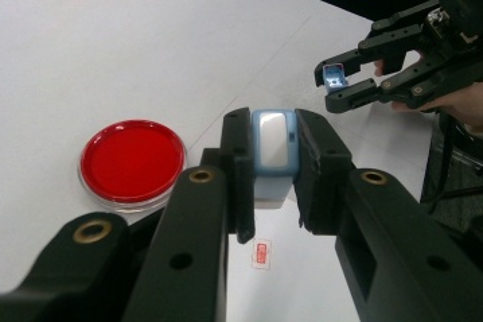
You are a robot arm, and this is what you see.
* **the round red dish est. width:** 7.4cm
